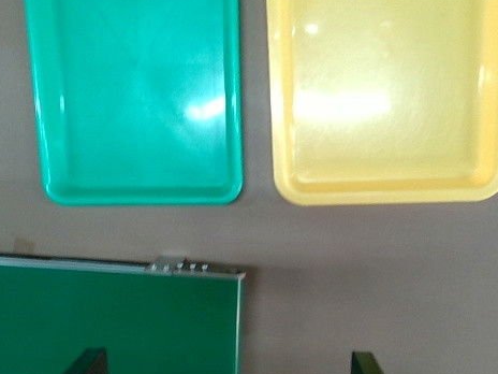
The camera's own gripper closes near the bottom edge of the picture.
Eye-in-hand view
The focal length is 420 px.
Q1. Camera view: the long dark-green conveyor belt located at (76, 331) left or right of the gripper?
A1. Looks like left.

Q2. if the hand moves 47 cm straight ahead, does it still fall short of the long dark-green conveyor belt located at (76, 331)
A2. no

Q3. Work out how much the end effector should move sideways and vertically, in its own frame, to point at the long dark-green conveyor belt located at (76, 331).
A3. Shift 20.5 cm left and 12.2 cm down.

